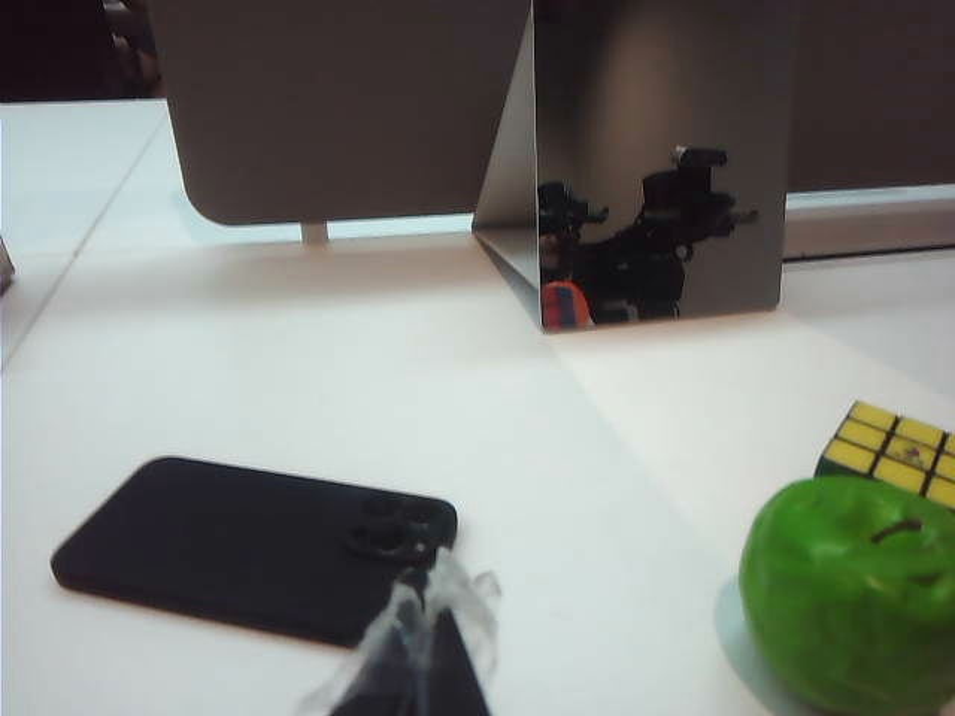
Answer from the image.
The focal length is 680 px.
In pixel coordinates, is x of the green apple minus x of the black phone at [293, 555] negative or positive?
positive
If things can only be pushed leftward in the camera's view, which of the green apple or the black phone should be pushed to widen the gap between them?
the black phone
